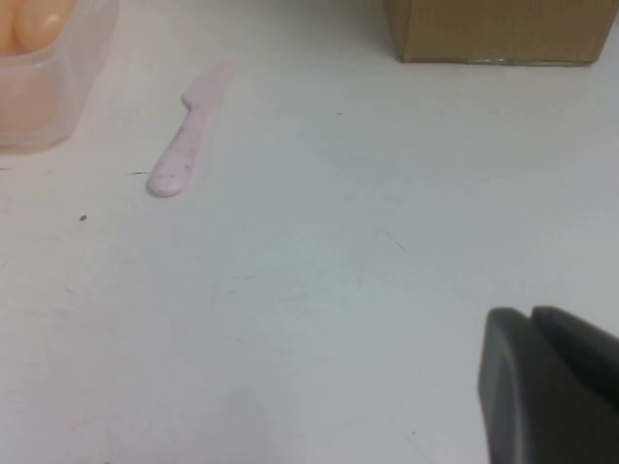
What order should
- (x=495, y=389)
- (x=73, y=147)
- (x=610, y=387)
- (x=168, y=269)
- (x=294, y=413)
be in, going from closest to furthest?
(x=610, y=387) < (x=495, y=389) < (x=294, y=413) < (x=168, y=269) < (x=73, y=147)

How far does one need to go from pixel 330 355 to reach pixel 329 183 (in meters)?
0.117

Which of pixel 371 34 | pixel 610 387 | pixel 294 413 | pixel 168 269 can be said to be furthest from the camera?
pixel 371 34

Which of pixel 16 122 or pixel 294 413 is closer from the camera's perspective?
pixel 294 413

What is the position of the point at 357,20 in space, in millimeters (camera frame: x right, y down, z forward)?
(46, -181, 488)

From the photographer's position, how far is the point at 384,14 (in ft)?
1.620

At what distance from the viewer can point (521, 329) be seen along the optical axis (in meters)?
0.101

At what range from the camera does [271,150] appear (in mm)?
352

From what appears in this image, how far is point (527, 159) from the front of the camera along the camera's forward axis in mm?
353

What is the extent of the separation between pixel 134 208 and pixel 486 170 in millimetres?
201

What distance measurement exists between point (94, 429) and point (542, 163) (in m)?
0.280

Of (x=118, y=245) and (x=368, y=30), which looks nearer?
(x=118, y=245)

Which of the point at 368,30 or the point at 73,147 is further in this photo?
the point at 368,30

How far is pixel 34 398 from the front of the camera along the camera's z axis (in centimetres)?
22.9

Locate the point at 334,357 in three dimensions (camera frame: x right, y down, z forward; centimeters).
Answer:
(1.4, 5.0, 24.6)

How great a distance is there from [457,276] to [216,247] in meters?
0.119

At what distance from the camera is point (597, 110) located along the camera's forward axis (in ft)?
1.290

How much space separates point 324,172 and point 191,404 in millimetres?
161

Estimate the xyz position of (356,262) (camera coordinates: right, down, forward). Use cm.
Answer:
(2.7, 1.2, 28.7)

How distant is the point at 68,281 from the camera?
0.896 feet

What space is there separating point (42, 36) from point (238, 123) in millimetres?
150

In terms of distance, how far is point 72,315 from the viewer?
25.9cm

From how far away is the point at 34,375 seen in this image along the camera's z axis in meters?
0.237
